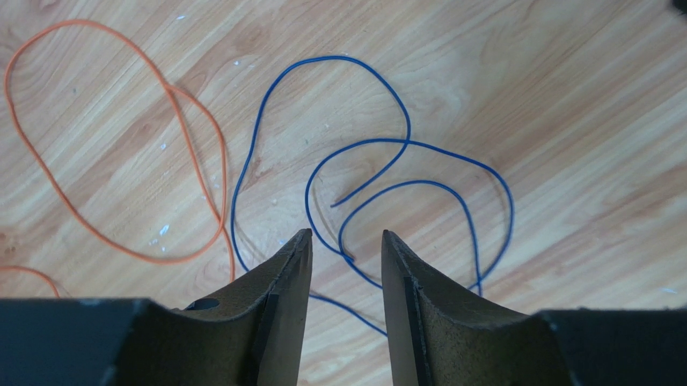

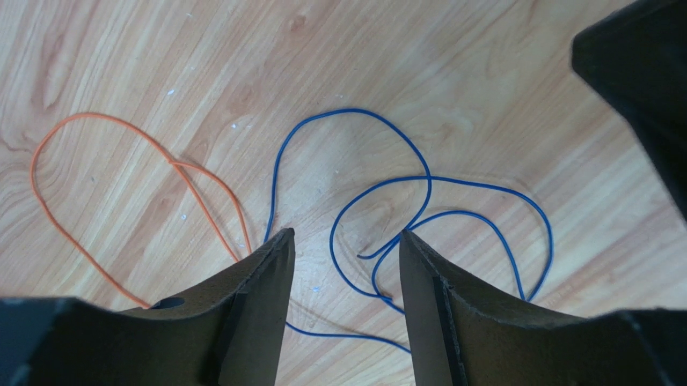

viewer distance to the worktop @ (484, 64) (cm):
16
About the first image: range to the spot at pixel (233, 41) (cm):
19
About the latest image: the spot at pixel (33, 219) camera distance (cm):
24
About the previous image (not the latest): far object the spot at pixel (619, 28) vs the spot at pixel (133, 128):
spot at pixel (133, 128)
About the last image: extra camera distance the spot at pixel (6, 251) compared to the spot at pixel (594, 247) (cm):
8
